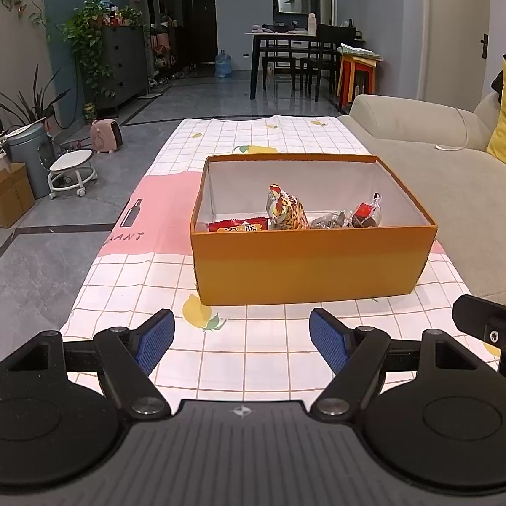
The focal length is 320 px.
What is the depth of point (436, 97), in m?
2.17
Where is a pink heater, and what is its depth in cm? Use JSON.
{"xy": [105, 135], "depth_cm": 193.1}
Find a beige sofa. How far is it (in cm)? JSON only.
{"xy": [451, 178], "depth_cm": 68.9}
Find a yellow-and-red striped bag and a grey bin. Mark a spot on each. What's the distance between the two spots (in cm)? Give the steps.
Yellow-and-red striped bag: pixel (285, 209), depth ≈ 41.9 cm
Grey bin: pixel (30, 148), depth ≈ 136.7 cm
Gap in the image plane ≈ 128.8 cm
Depth gap = 136.7 − 41.9 = 94.8 cm
Total distance = √(gap in the image plane² + depth gap²) = √(128.8² + 94.8²) = 159.9 cm
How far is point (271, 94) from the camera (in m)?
3.42
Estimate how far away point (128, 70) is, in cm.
302.3
